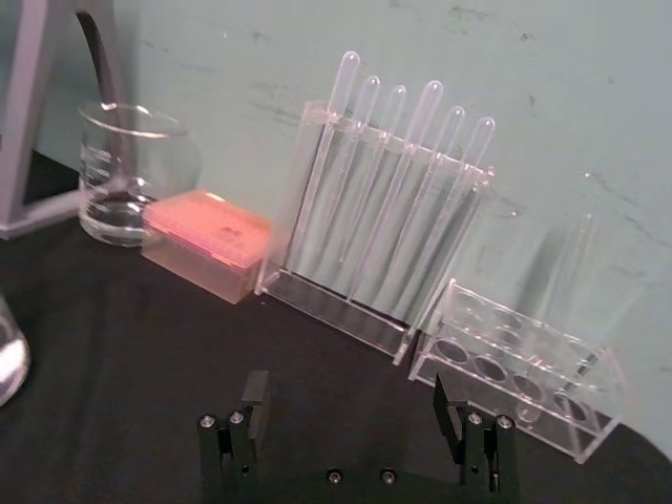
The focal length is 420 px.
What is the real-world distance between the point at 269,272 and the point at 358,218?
0.104 metres

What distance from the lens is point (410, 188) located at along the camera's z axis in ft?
1.260

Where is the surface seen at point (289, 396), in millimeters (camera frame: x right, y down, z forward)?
(-33, 108, 308)

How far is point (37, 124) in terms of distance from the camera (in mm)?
348

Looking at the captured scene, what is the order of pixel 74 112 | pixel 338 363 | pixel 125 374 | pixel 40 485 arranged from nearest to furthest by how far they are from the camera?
pixel 40 485
pixel 125 374
pixel 338 363
pixel 74 112

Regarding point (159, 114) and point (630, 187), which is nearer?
point (630, 187)

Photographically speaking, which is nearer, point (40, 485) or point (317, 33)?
point (40, 485)

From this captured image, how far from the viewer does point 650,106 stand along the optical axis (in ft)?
1.003

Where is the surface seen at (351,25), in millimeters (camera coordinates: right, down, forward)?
(15, -196, 355)

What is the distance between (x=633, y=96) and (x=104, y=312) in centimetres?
43.8

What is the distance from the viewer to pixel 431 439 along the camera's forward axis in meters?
0.312

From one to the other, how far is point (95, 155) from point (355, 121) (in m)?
0.232

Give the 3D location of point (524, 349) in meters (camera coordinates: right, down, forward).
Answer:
(0.173, 0.088, 0.373)

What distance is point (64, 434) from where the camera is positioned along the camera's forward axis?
0.235 meters

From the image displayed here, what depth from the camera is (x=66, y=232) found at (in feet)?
1.303

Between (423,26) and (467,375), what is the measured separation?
293 millimetres

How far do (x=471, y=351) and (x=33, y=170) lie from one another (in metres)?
0.526

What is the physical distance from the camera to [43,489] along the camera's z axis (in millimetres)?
209

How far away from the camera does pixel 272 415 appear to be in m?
0.289

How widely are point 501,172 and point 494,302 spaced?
12.6 centimetres

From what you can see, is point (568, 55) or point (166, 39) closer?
point (568, 55)

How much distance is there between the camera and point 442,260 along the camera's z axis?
0.401 meters

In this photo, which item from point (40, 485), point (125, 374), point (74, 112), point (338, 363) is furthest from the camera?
point (74, 112)
